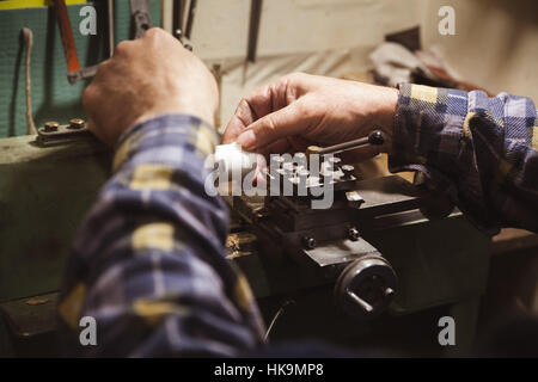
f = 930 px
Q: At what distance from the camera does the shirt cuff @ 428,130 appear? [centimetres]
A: 104 centimetres
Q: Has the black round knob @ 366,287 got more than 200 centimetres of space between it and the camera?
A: no
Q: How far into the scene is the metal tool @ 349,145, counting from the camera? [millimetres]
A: 941 millimetres
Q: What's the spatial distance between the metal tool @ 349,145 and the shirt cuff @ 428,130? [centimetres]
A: 14 centimetres
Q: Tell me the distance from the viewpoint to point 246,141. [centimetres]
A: 101 centimetres
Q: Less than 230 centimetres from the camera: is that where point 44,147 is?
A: yes
